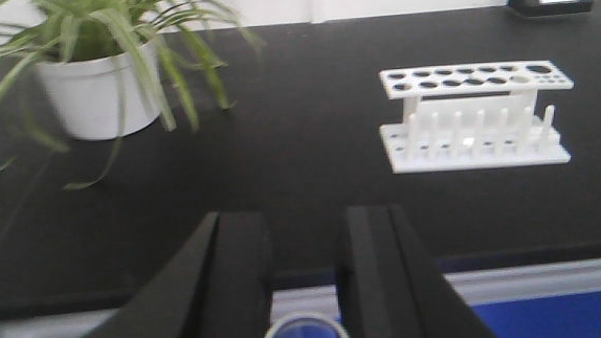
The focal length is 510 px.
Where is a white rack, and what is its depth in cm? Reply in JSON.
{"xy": [470, 119], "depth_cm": 64.6}
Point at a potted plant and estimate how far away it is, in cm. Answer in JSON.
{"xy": [105, 9], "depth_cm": 61.6}
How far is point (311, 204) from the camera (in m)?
0.586
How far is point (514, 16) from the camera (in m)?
1.101
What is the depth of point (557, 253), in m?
0.515
